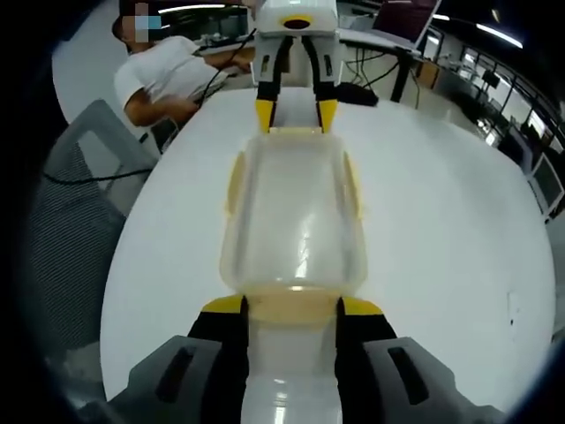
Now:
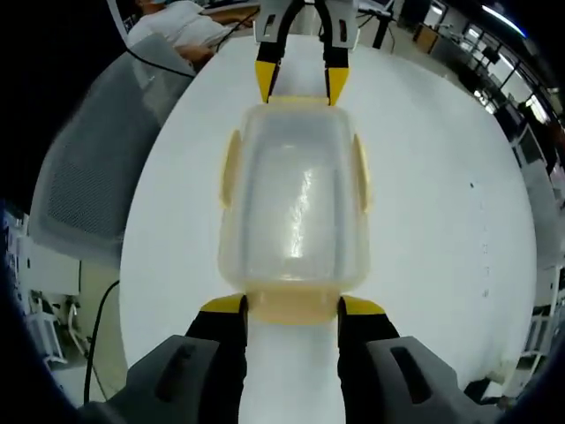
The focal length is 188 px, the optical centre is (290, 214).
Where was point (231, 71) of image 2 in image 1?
[194, 168]
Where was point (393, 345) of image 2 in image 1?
on the gripper
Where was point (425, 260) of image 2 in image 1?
out of view
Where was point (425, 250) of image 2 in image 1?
out of view
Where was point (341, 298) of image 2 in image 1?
on the gripper
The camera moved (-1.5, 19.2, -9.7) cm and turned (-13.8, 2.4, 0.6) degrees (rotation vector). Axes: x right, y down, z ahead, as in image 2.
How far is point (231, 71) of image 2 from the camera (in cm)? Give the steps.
Same point in image 1: (194, 168)
Lens distortion: too large to triangulate
Estimated depth: about 29.5 cm
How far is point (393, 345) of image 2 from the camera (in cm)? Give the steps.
Same point in image 1: it moves with the camera, so can't triangulate
Estimated depth: about 4.9 cm
